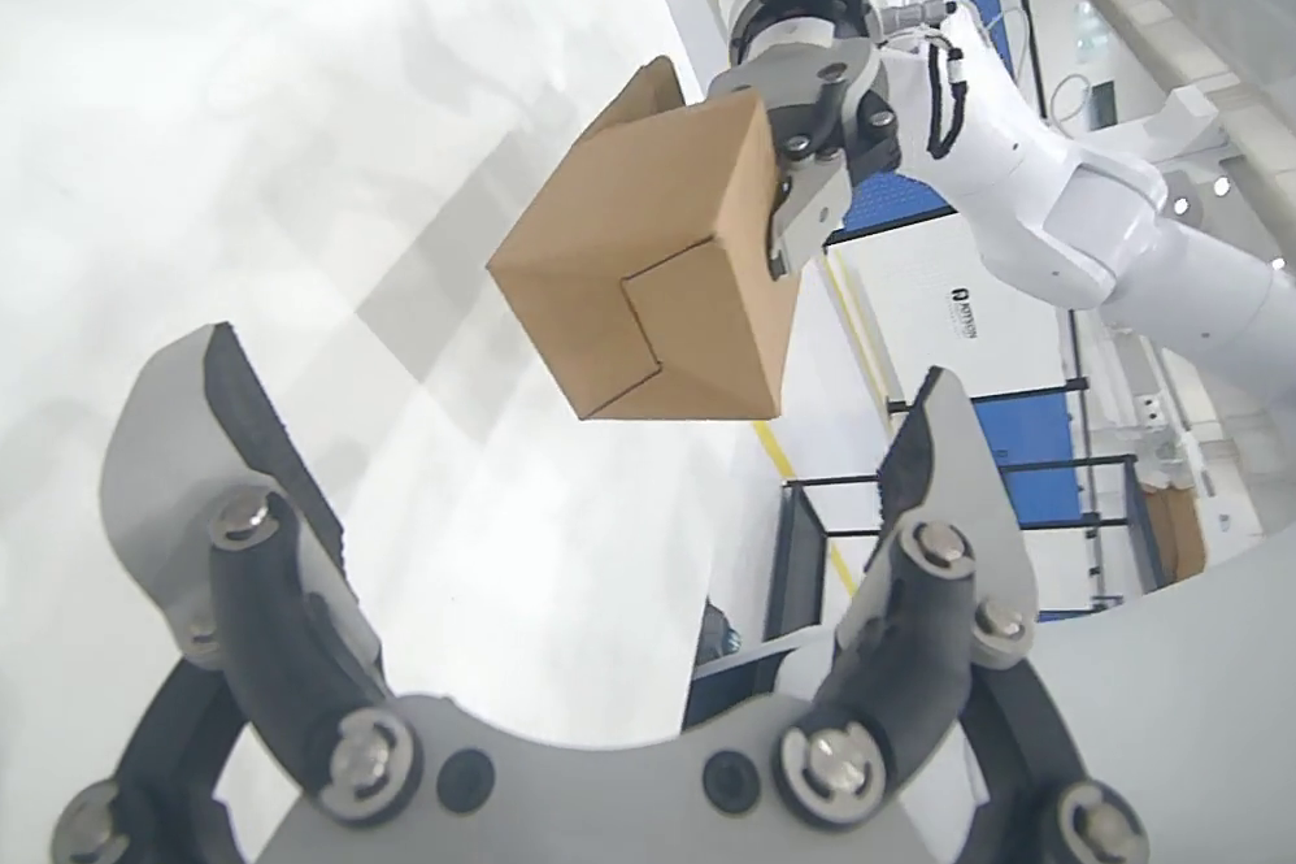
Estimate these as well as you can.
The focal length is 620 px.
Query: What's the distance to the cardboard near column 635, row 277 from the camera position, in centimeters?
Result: 18.4 cm.
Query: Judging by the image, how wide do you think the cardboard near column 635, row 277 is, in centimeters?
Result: 8.6 cm.
